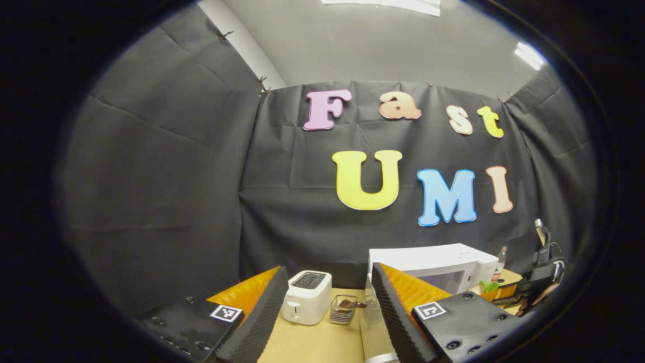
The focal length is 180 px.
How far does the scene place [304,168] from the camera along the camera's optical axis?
898 millimetres

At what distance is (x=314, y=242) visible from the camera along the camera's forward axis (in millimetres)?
787

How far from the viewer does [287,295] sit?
0.425 m

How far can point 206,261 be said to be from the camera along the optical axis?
582 mm

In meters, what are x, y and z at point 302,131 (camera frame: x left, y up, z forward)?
(0.114, 0.325, 0.982)

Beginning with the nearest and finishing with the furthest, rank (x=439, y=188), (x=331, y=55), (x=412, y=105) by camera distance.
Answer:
1. (x=439, y=188)
2. (x=412, y=105)
3. (x=331, y=55)

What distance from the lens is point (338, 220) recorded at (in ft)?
2.618

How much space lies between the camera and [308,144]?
945 millimetres

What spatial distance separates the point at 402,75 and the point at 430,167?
2.039 meters

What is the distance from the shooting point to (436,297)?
68 mm

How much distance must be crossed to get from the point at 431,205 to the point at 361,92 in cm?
87.5

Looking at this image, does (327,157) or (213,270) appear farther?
(327,157)

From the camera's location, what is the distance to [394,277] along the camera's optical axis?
109mm

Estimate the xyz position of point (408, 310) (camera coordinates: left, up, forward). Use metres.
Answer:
(-0.046, -0.078, 0.063)

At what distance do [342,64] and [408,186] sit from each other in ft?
7.253

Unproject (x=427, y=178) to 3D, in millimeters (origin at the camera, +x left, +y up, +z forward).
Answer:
(-518, 21, 778)

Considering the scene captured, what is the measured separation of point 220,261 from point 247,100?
3.491 feet

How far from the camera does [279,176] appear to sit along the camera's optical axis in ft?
2.945

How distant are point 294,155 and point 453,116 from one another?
102.9 centimetres

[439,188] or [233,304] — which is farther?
[439,188]

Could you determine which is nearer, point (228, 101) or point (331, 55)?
point (228, 101)

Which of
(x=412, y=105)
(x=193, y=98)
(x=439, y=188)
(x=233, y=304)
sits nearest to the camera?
(x=233, y=304)
